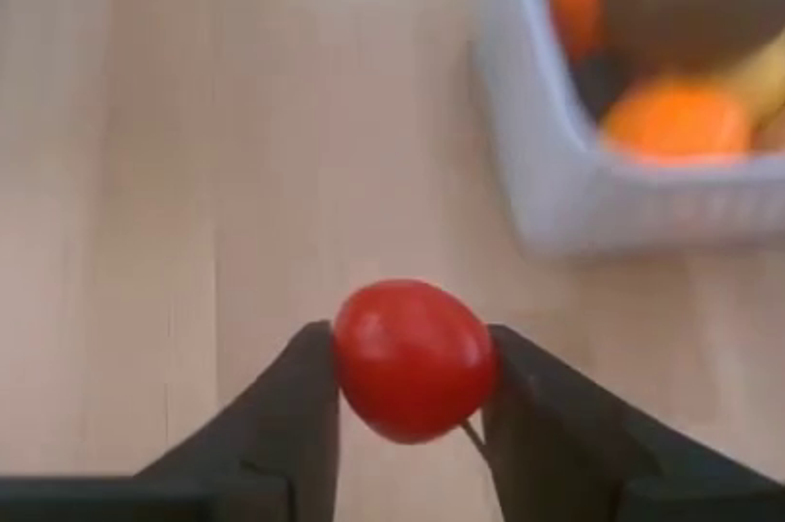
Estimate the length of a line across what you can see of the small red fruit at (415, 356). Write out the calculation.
Physical span ≈ 2.6 cm
Endpoints: (413, 444), (418, 280)
Span in the image = √((418 - 413)² + (444 - 280)²) = 164 px
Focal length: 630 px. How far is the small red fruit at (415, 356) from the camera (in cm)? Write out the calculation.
Depth = focal length · physical span / span in the image = 630 · 2.6 / 164 = 10.0 cm
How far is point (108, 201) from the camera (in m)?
0.259
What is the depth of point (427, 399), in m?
0.093
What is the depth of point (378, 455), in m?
0.220
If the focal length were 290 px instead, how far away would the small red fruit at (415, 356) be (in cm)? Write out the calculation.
Depth = focal length · physical span / span in the image = 290 · 2.6 / 164 = 4.6 cm
